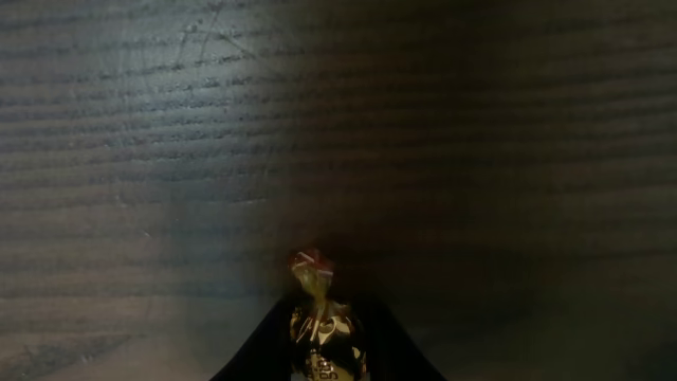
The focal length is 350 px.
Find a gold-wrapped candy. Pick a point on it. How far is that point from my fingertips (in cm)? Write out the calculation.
Where the fingertips would meet: at (337, 300), depth ≈ 9.9 cm
Gold-wrapped candy: at (328, 338), depth ≈ 8.2 cm
Forward = object depth - fingertip depth = 8.2 - 9.9 = -1.7 cm
Right of the fingertips ≈ -0.2 cm
Down from the fingertips ≈ 0.4 cm
Total distance = √(forward² + right² + down²) = √((-1.7)² + (-0.2)² + 0.4²) = 1.8 cm
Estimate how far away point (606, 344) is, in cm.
10.0
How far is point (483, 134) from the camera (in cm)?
8.1
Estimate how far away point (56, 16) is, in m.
0.071
